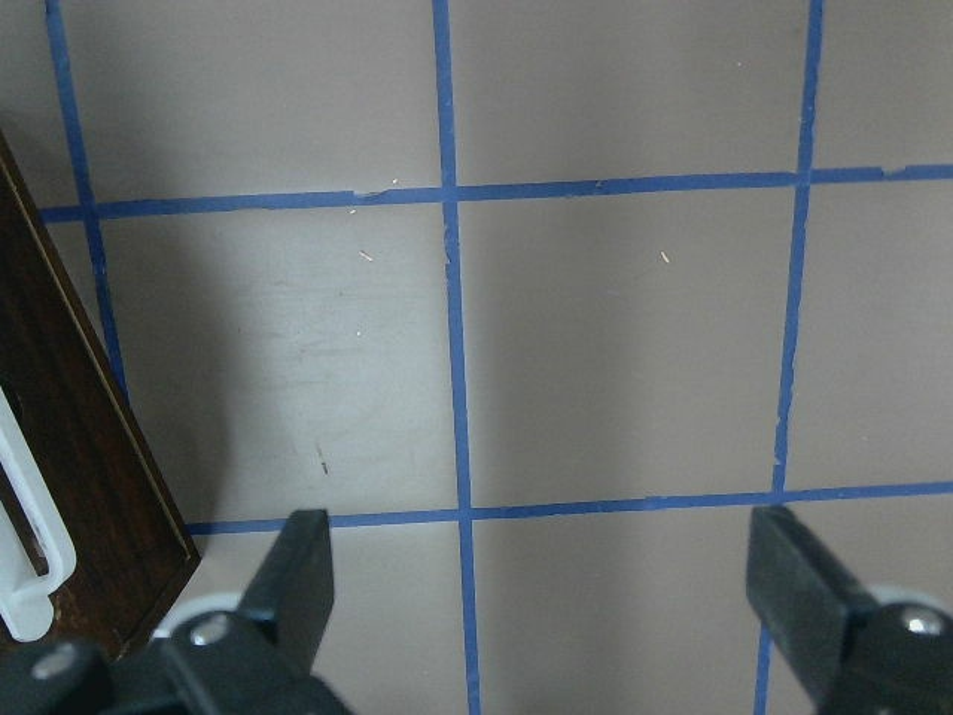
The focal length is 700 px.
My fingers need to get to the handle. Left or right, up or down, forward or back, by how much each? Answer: left: 0.246 m, then down: 0.116 m, then forward: 0.160 m
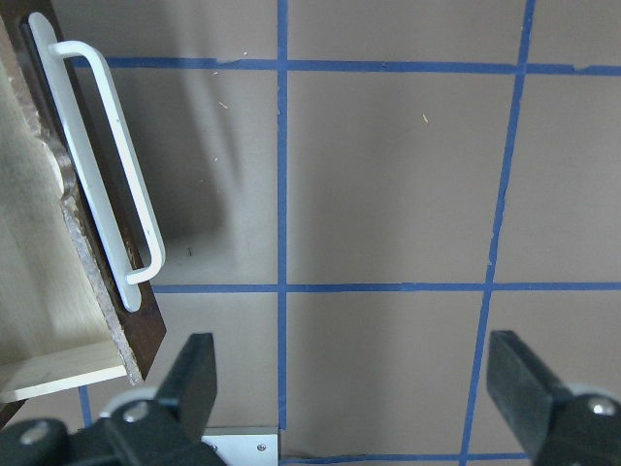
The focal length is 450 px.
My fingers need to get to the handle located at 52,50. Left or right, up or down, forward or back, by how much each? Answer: left: 0.182 m, then up: 0.123 m, then forward: 0.150 m
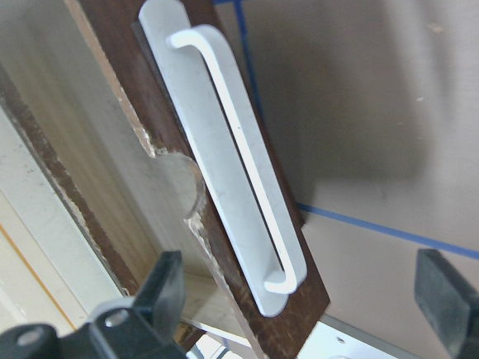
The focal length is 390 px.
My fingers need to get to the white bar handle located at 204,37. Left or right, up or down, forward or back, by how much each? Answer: left: 0.044 m, then up: 0.090 m, then forward: 0.043 m
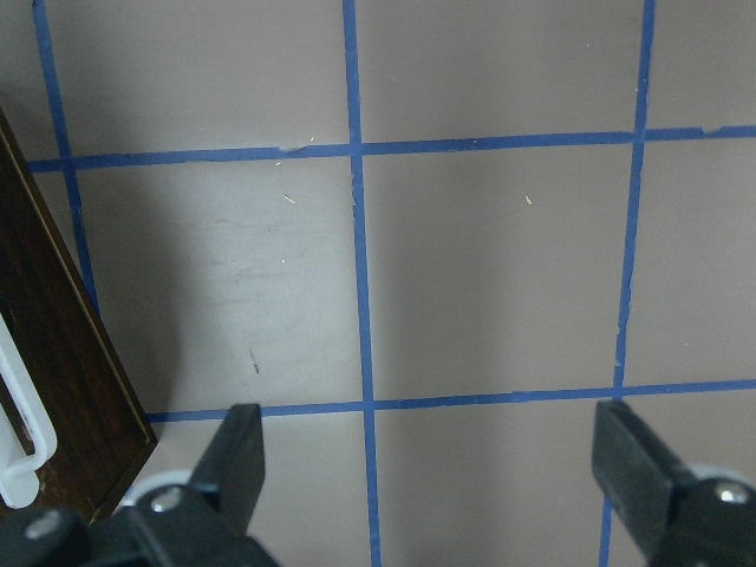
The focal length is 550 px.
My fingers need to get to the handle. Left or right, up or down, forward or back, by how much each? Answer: left: 0.245 m, then down: 0.124 m, then forward: 0.157 m
